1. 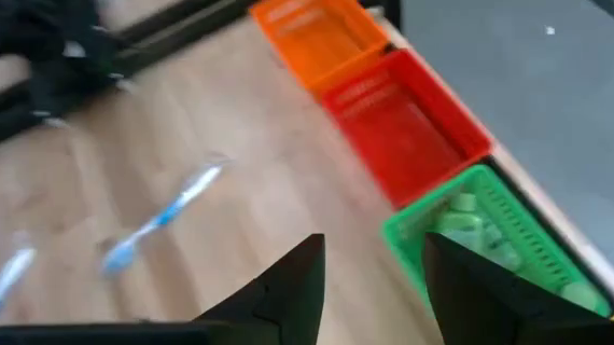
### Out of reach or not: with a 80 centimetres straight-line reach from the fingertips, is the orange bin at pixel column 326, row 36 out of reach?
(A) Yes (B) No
(B)

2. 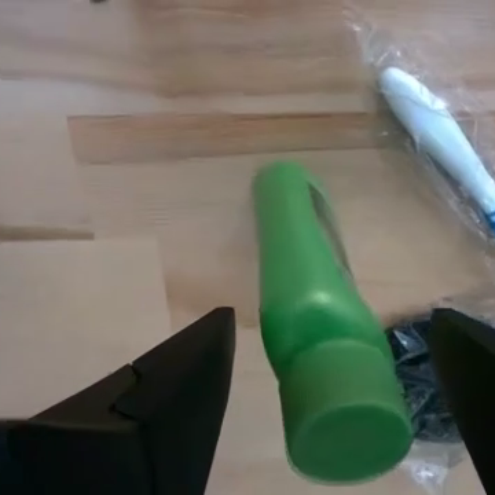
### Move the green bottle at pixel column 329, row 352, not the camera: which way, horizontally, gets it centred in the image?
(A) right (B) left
(B)

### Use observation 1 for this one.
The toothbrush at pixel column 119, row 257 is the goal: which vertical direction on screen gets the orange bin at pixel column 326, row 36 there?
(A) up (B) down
(B)

